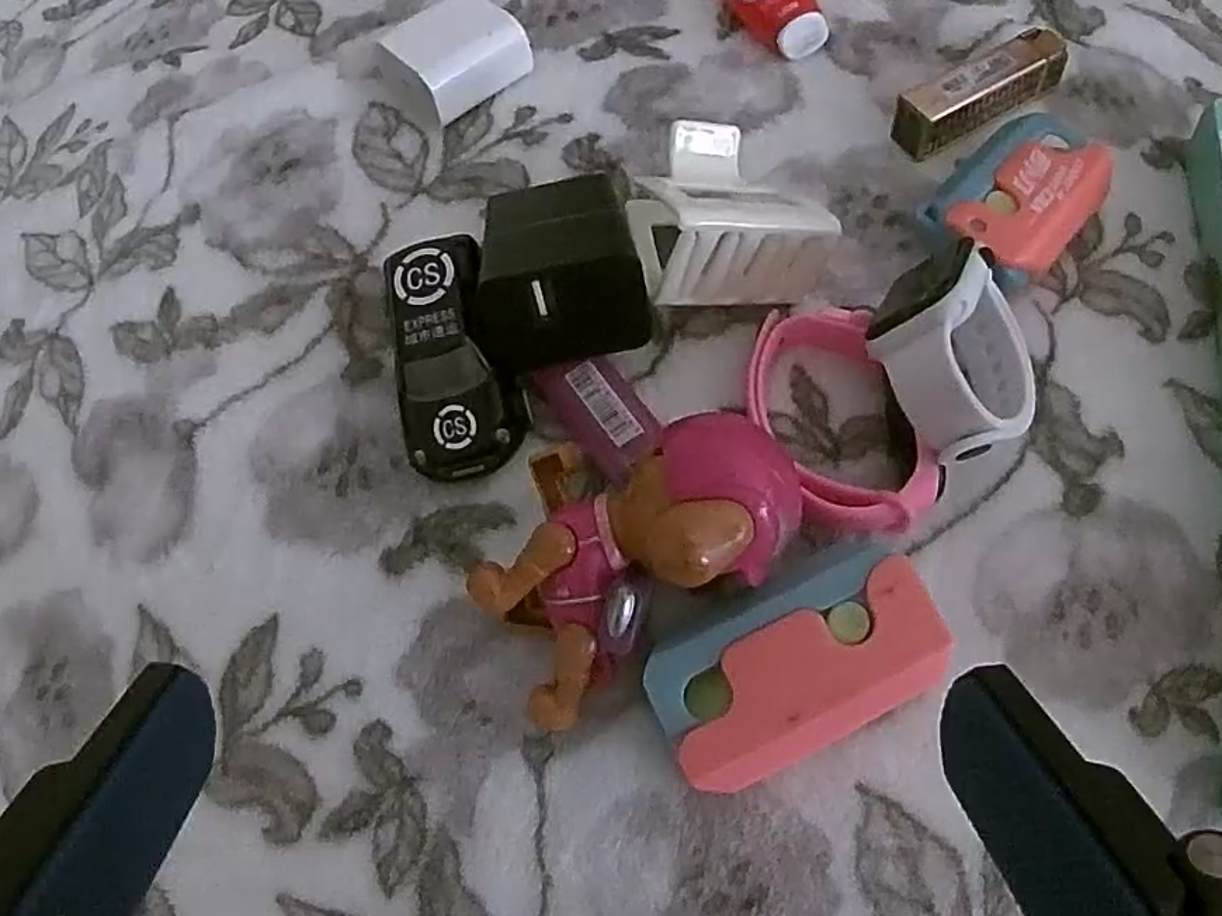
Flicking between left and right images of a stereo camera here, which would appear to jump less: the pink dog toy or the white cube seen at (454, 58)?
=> The white cube.
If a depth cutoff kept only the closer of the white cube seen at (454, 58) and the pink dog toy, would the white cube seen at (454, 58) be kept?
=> No.
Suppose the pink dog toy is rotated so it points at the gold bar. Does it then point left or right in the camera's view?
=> Right.
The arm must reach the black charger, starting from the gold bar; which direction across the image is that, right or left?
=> Left.
